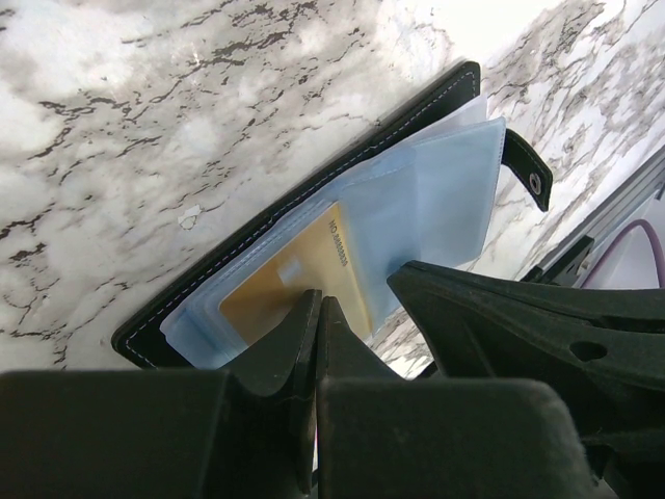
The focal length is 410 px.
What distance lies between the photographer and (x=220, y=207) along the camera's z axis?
118 mm

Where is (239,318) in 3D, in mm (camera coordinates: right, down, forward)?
(-31, 21, 131)

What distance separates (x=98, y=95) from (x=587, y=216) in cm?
42.8

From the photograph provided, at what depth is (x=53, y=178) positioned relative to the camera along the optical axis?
0.284 feet

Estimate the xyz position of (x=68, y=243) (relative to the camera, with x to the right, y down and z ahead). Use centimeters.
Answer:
(-6.3, -0.3, 9.5)

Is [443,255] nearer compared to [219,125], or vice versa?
[219,125]

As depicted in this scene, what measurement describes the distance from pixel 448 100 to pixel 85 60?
120mm

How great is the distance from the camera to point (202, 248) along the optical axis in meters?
0.12

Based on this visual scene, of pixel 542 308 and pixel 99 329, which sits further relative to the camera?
pixel 542 308

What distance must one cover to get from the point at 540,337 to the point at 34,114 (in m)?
0.14

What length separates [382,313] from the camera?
0.20 m

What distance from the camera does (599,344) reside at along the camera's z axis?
0.396ft

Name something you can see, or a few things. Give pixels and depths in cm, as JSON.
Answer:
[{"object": "tan-gold card", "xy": [296, 272], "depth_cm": 14.1}]

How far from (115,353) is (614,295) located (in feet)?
0.53

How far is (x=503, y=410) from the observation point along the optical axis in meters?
0.03

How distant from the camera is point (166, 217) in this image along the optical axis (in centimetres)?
10.9

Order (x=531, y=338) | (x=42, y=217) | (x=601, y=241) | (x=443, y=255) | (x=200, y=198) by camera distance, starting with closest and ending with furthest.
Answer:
(x=42, y=217)
(x=200, y=198)
(x=531, y=338)
(x=443, y=255)
(x=601, y=241)

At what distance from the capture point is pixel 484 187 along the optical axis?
17.2cm
